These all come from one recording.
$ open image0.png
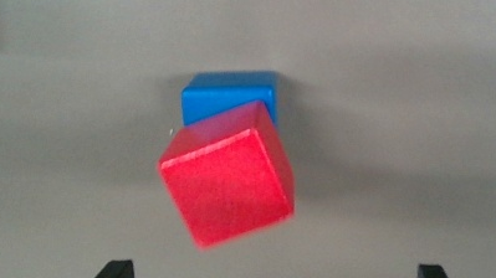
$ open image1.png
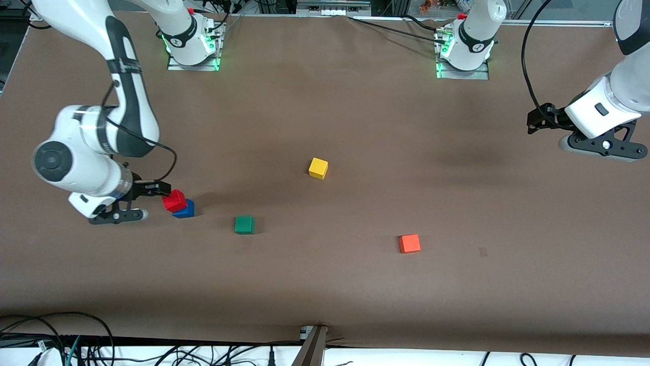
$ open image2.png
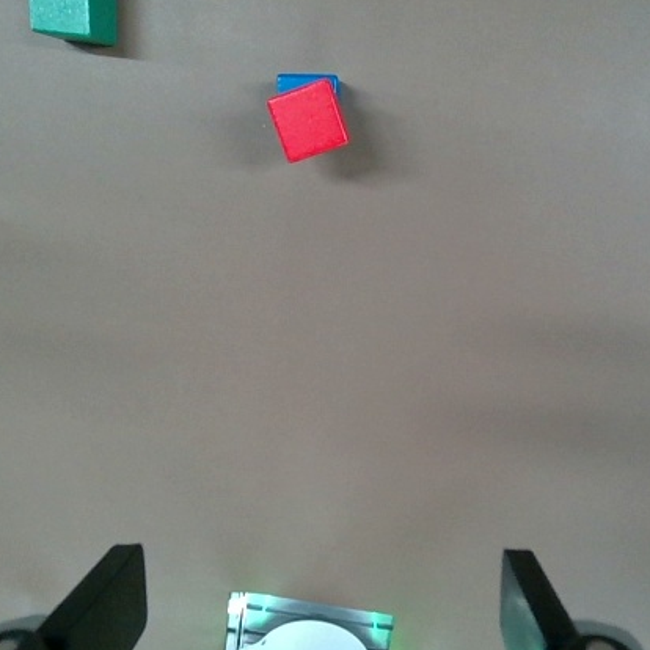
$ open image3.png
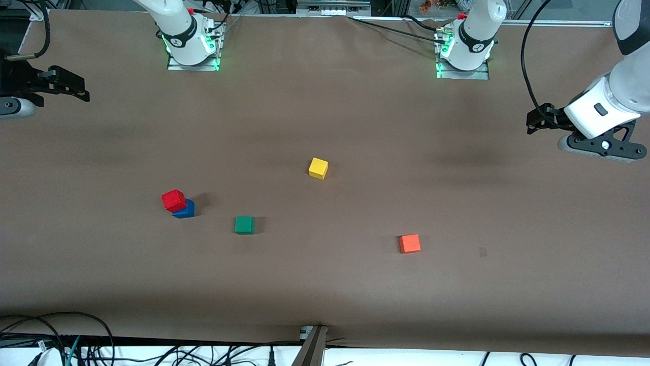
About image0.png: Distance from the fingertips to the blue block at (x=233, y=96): 11.9 centimetres.
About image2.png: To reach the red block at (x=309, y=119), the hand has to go left.
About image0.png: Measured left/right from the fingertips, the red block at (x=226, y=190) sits 2.8 centimetres left.
